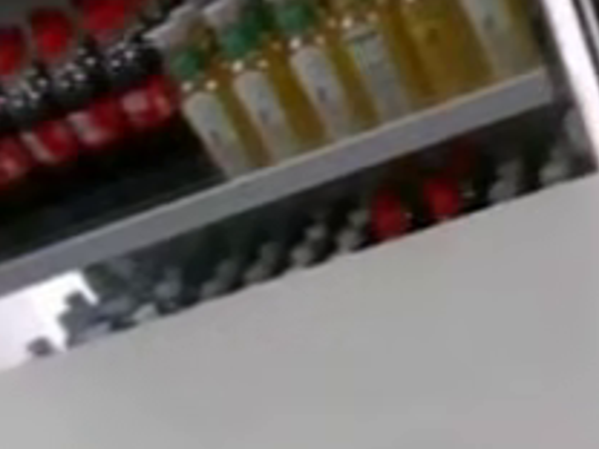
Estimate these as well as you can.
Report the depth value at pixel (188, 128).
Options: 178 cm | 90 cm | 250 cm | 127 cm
127 cm
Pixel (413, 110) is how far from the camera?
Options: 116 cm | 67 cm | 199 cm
116 cm
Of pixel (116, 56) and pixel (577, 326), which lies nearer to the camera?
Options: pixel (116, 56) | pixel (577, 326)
pixel (577, 326)
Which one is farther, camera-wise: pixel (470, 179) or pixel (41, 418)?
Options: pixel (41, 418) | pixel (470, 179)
pixel (470, 179)
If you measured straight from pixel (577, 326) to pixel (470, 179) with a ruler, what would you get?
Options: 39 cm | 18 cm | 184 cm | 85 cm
85 cm
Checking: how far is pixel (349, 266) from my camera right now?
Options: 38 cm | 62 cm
62 cm
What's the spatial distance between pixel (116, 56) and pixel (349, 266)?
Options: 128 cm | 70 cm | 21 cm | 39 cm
70 cm
